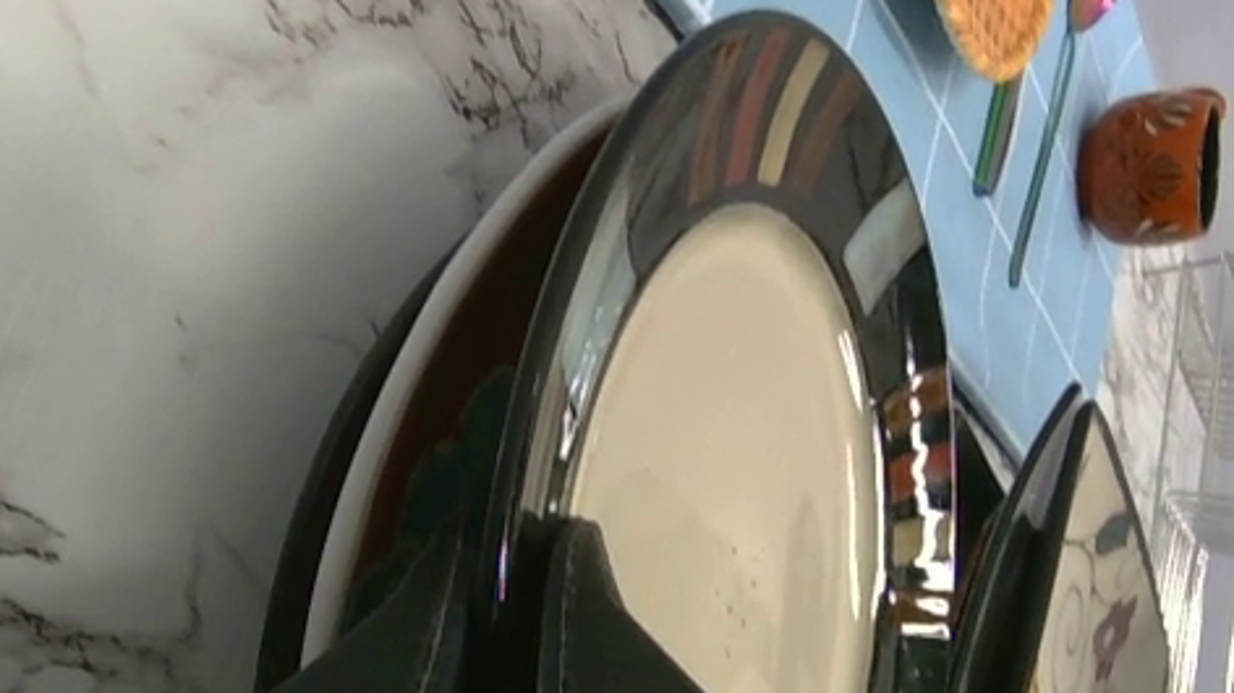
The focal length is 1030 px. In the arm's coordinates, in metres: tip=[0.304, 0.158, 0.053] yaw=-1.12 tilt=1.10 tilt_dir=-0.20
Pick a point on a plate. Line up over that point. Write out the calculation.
Plate: pixel (733, 401)
Going straight down, the gripper lands at: (326, 476)
Offset right in the picture ≈ 0.084 m
Offset up in the picture ≈ 0.008 m
Picture right, in the arm's axes = (cos(yaw), sin(yaw)) = (cos(-1.12), sin(-1.12)) = (0.436, -0.900)
Picture up, in the arm's axes = (-sin(yaw), cos(yaw)) = (0.900, 0.436)
Move = offset right * picture right + offset up * picture up = 0.084 * (0.436, -0.900) + 0.008 * (0.900, 0.436) = (0.044, -0.072) m
Goal = tip + move = (0.304, 0.158) + (0.044, -0.072) = (0.348, 0.086) m
Length of the move = sqrt(0.044^2 + (-0.072)^2) = 0.084 m
Lined up before the move (within 0.02 m)? 0.084 >= 0.02, so no
